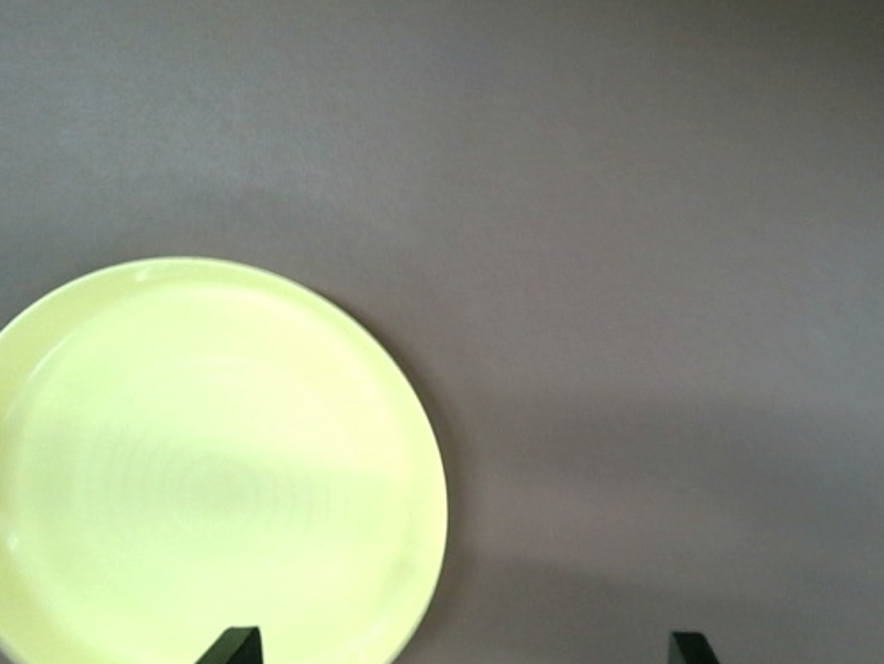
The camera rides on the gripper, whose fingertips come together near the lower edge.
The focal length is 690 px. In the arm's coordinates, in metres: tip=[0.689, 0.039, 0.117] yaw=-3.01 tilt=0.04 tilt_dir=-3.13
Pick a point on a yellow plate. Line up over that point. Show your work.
Yellow plate: at (187, 453)
Spot straight below the gripper: (477, 512)
Gap right in the picture ≈ -0.111 m
Gap up in the picture ≈ 0.028 m
Picture right, in the arm's axes = (cos(yaw), sin(yaw)) = (cos(-3.01), sin(-3.01)) = (-0.991, -0.131)
Picture up, in the arm's axes = (-sin(yaw), cos(yaw)) = (0.131, -0.991)
Move = gap right · picture right + gap up · picture up = -0.111 · (-0.991, -0.131) + 0.028 · (0.131, -0.991) = (0.114, -0.013) m
Target = tip + move = (0.689, 0.039) + (0.114, -0.013) = (0.803, 0.026) m
Distance to move = √(0.114² + (-0.013)²) = 0.115 m
Lined up already (within 0.02 m)? 0.115 ≥ 0.02, so no
